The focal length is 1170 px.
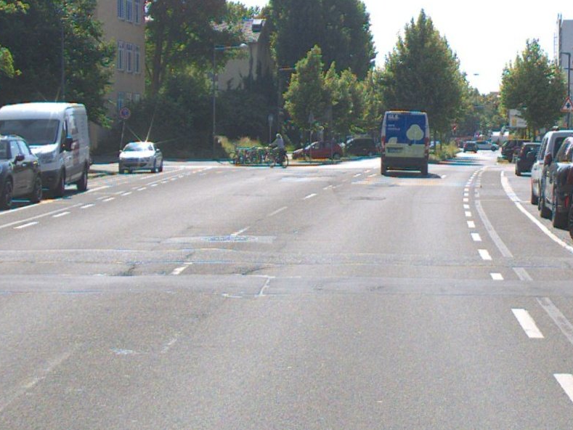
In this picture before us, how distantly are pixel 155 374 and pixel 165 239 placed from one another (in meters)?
9.77

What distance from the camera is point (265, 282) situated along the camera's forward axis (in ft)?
40.4

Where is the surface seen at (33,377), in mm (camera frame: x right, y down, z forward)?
(-1562, 953, 7546)

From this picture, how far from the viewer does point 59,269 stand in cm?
1338

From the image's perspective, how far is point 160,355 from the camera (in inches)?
322

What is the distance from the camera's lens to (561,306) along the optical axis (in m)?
10.5

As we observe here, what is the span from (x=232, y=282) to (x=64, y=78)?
35.7m

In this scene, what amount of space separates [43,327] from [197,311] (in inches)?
54.2

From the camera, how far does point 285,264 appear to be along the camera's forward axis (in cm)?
1379

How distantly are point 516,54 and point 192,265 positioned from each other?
6725 centimetres

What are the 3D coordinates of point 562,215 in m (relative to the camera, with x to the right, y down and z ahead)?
(5.01, 0.02, 21.05)

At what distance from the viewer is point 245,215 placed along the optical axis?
22253 mm

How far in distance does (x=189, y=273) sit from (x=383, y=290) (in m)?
2.46

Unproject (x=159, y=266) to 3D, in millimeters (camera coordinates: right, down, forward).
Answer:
(-1439, 546, 13656)

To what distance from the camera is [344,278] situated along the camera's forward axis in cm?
1256

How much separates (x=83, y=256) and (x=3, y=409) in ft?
26.9

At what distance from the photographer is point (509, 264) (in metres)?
13.9

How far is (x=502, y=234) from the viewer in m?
18.3

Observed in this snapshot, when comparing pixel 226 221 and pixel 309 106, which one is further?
pixel 309 106
